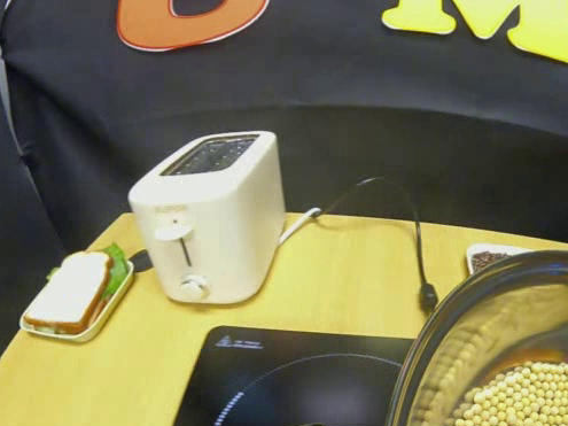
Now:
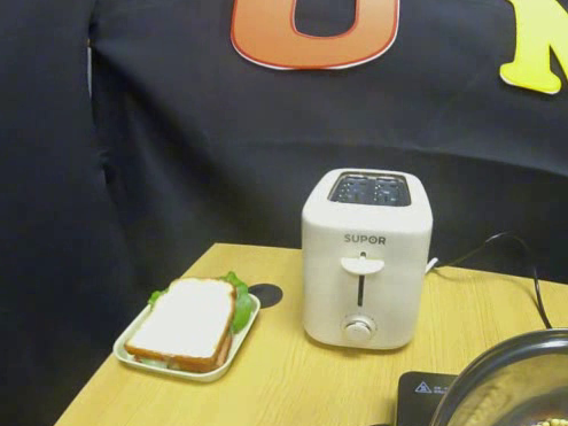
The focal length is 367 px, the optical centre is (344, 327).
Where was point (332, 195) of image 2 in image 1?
[173, 167]
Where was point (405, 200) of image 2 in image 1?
[235, 162]
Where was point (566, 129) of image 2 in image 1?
[465, 68]
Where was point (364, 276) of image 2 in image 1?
[180, 240]
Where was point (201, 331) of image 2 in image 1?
[77, 298]
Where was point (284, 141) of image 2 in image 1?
[171, 114]
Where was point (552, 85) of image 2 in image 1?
[445, 25]
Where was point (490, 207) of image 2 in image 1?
[383, 153]
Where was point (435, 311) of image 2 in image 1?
[305, 262]
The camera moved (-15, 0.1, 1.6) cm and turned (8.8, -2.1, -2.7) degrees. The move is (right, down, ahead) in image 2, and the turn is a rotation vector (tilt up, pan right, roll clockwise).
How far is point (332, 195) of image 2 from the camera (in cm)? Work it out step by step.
In image 1: (173, 167)
Lens distortion: too large to triangulate
Estimated depth ≈ 34.4 cm
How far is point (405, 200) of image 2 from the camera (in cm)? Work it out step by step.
In image 1: (235, 162)
Lens distortion: too large to triangulate
Estimated depth ≈ 33.9 cm
